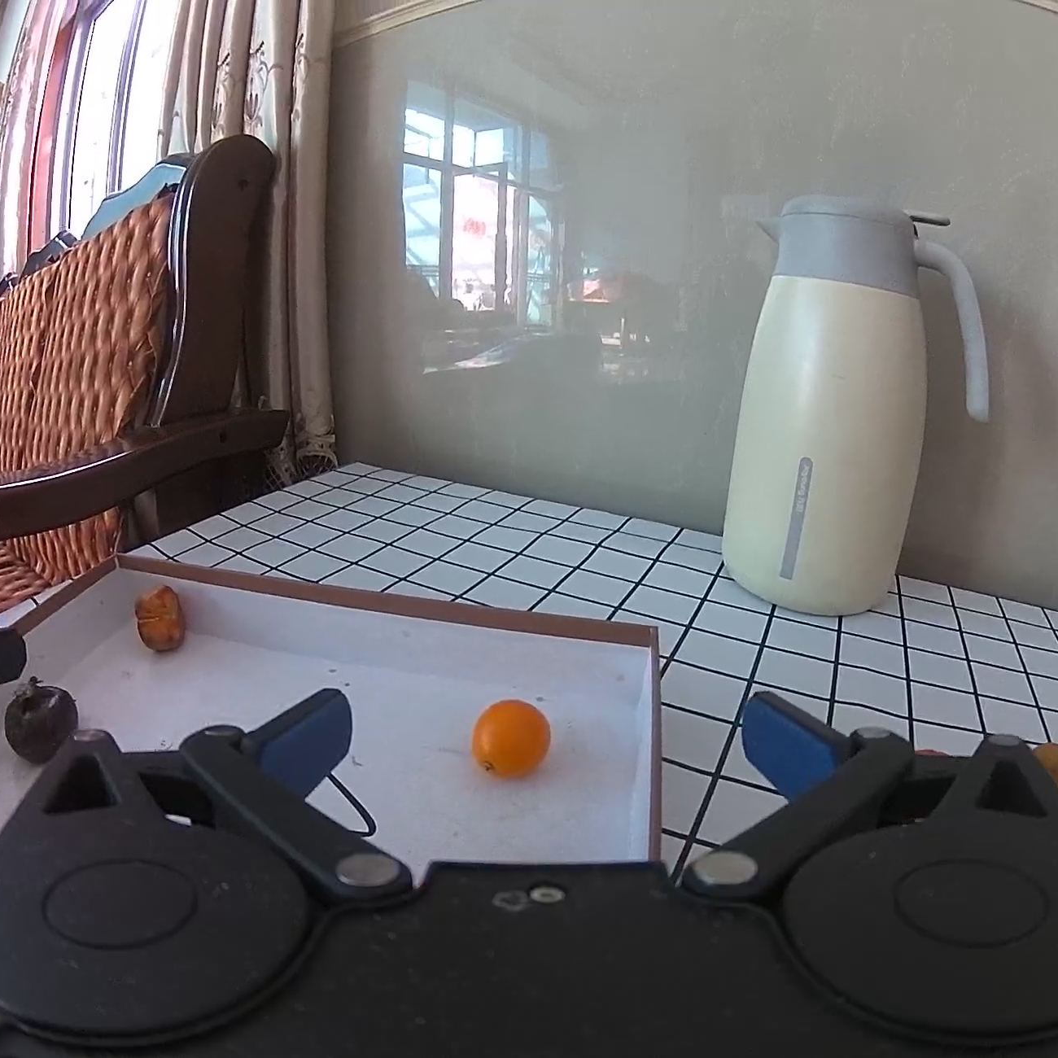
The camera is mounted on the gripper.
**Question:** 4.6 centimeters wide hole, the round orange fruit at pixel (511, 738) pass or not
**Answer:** yes

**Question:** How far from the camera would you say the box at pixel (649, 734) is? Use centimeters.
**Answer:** It's roughly 21.4 centimeters from the lens.

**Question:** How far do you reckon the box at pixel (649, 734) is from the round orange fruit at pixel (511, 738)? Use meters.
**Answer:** It comes to 0.055 meters.

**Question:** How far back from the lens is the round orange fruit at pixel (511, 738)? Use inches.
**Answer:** 9.2 inches, roughly.

